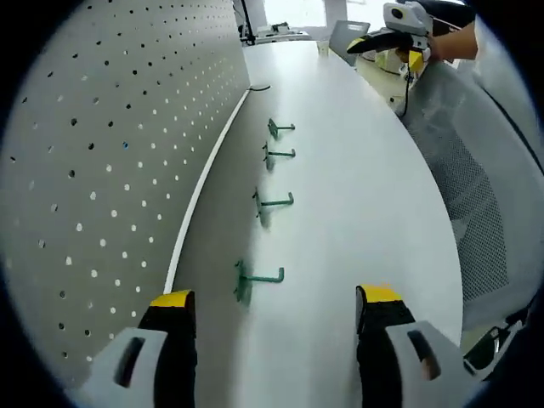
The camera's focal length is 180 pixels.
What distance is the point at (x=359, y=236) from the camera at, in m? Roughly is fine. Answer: Roughly 0.17m from the viewpoint.
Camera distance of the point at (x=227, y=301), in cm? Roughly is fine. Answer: Around 16cm.
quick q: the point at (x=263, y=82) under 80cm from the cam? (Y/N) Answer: Y
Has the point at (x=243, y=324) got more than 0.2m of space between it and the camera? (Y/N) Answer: N
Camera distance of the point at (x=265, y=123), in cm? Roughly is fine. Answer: Roughly 30cm.
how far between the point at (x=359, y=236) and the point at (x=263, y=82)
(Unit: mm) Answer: It's about 498mm.
